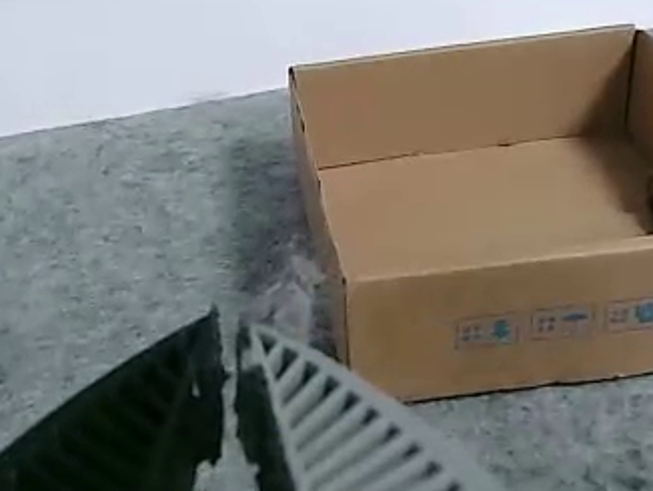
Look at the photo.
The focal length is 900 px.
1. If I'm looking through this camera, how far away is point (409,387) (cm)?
It's 28.3cm away.
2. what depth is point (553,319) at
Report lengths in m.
Looks like 0.274m.
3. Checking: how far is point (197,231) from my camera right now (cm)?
I'd say 37.6cm.
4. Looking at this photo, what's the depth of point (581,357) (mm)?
Approximately 285mm.
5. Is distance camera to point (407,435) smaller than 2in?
No
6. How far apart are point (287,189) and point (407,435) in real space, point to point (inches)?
Close to 12.0in.
